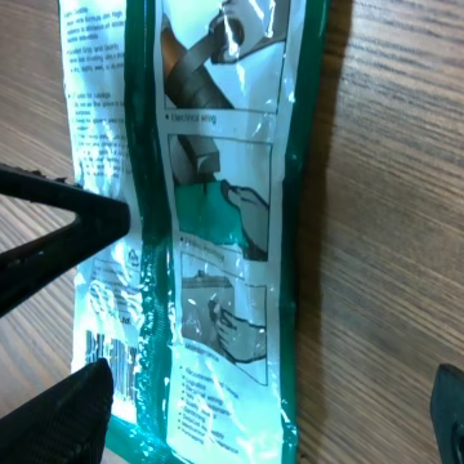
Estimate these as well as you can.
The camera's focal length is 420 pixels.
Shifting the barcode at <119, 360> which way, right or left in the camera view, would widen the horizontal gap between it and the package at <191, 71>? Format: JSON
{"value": "left"}
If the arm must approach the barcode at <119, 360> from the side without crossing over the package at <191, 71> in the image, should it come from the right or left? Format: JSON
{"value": "left"}
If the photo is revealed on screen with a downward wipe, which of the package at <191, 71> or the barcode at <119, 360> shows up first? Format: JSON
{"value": "the package"}
